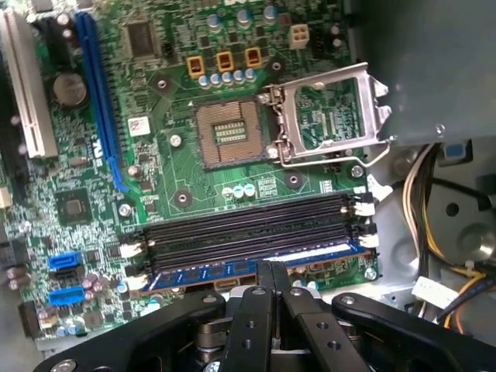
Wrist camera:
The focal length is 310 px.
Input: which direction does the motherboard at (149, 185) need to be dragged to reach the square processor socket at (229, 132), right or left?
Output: right
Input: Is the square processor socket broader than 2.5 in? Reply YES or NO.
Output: NO
